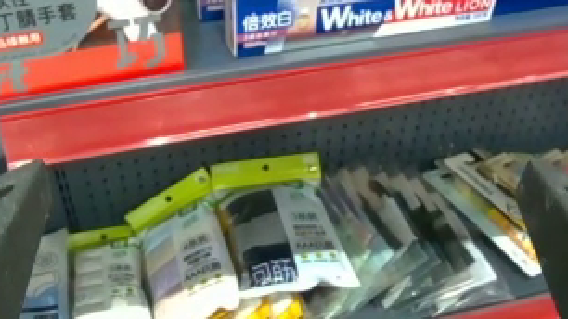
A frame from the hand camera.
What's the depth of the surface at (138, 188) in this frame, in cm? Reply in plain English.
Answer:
The surface at (138, 188) appears at a camera distance of 84.9 cm.
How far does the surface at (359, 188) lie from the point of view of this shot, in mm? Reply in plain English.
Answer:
The range from the camera to the surface at (359, 188) is 876 mm.
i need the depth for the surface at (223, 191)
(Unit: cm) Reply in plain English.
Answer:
The depth of the surface at (223, 191) is 81.4 cm.
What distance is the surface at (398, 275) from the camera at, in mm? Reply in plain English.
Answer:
Seen from the camera, the surface at (398, 275) lies at a depth of 777 mm.
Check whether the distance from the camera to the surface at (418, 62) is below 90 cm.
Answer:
yes
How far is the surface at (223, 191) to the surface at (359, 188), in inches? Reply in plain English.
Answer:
The surface at (223, 191) and the surface at (359, 188) sit about 7.7 in from each other.
